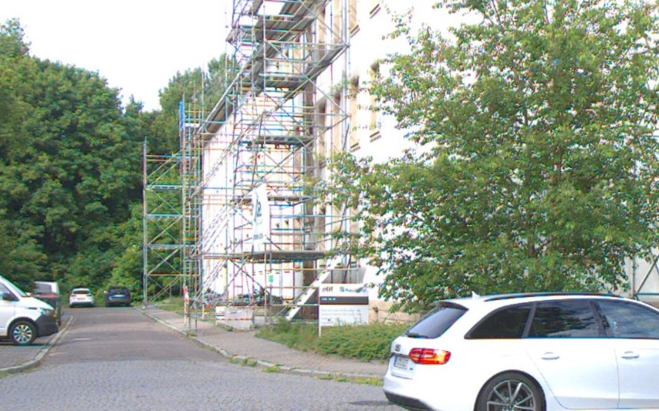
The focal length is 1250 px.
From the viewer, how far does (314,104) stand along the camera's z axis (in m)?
47.8

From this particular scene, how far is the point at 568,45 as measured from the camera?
24209 millimetres

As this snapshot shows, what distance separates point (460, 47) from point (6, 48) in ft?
135

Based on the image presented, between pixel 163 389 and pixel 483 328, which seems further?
pixel 163 389

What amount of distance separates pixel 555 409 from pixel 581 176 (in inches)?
618

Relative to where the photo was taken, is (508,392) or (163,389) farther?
(163,389)

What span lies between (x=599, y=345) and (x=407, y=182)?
42.1 ft

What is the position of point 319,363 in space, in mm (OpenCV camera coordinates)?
(-201, 3067, 25428)

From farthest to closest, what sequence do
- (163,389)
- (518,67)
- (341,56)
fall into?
(341,56)
(518,67)
(163,389)

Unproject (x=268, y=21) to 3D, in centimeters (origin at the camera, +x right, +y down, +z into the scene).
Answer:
(-210, -615, 4500)

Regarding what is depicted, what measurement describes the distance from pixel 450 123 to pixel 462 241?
8.50 feet

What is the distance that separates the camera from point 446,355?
40.0 ft

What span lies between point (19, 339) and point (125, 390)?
18.3 metres

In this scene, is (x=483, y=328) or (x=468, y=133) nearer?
(x=483, y=328)

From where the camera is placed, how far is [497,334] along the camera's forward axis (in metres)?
12.3

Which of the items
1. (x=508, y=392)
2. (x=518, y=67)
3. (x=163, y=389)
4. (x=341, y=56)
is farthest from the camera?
(x=341, y=56)

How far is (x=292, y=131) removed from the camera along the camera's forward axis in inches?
1856

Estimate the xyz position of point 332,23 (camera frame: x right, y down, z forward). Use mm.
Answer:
(156, -6012, 44088)

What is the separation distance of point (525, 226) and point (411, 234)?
3.31 metres

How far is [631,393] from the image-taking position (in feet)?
40.8

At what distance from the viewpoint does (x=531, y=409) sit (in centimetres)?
1229

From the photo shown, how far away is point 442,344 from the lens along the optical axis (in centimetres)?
1222

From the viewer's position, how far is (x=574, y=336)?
1248cm
